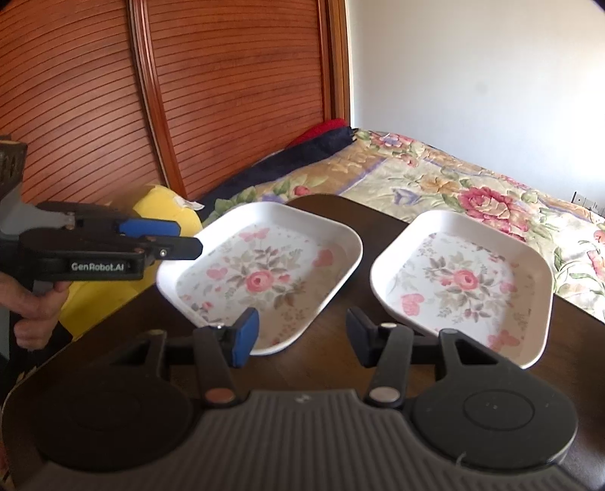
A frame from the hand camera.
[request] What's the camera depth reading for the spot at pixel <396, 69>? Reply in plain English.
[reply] The z-distance from the camera to the spot at pixel <396, 69> is 145.5 centimetres.
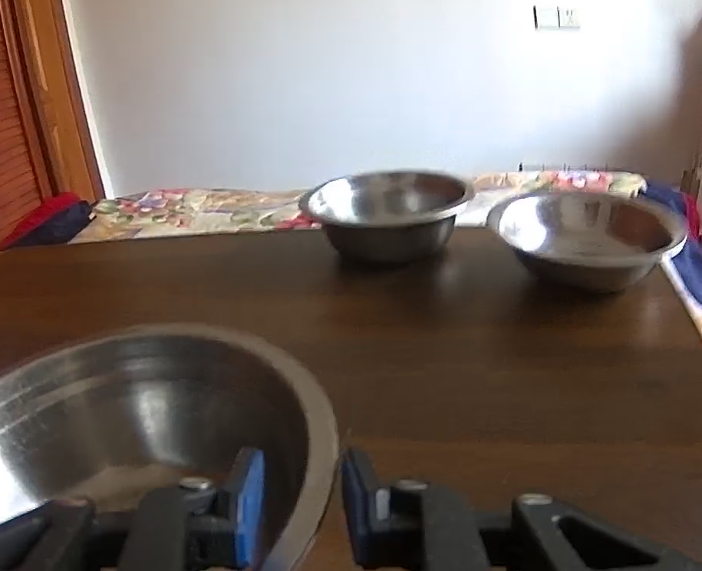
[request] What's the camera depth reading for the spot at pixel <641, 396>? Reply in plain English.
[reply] The z-distance from the camera to the spot at pixel <641, 396> is 23.4 centimetres.
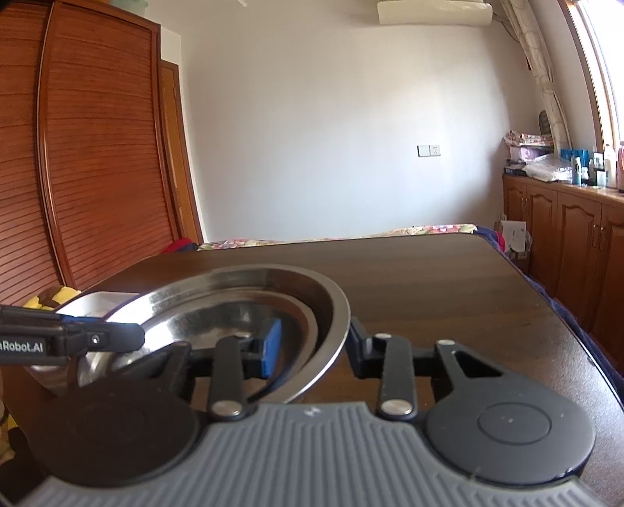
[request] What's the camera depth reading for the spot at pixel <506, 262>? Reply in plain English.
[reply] The z-distance from the camera to the spot at pixel <506, 262> is 27.8 centimetres.
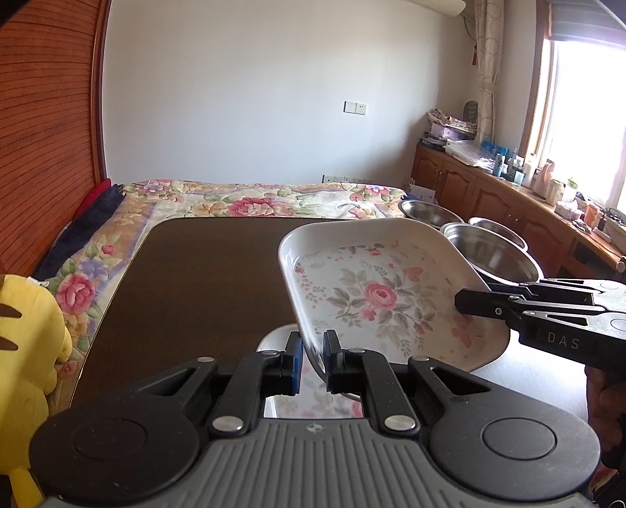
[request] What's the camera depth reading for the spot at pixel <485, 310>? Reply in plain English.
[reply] The z-distance from the camera to the spot at pixel <485, 310> is 17.3 centimetres.
